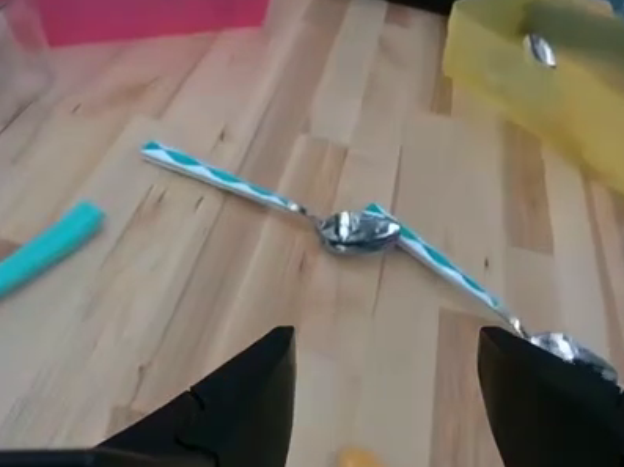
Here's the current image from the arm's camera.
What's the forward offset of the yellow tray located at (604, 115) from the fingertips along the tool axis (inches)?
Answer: Roughly 14.0 in ahead of the tips.
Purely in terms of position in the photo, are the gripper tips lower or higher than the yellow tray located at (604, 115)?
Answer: The gripper tips are lower in the photo.
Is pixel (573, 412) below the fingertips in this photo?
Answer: Yes.
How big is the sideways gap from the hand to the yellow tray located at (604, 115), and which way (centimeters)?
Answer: Estimate: 21.4 cm right.
